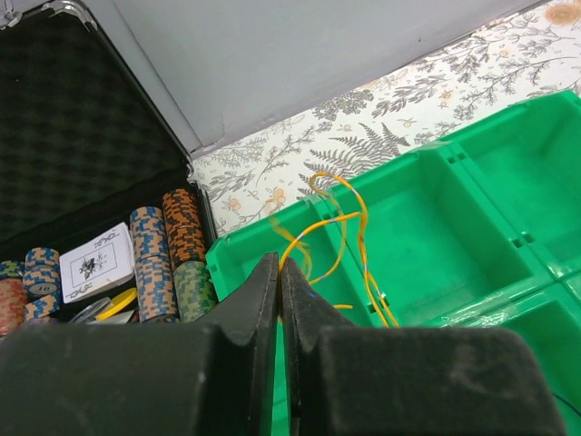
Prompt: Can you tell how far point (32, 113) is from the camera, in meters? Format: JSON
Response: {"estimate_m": 0.337}

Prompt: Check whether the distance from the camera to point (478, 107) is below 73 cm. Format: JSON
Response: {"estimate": true}

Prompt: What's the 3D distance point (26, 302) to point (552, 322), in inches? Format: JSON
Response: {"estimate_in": 20.8}

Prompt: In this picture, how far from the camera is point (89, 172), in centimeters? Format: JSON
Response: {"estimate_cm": 40.5}

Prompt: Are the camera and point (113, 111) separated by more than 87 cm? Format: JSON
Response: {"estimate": false}

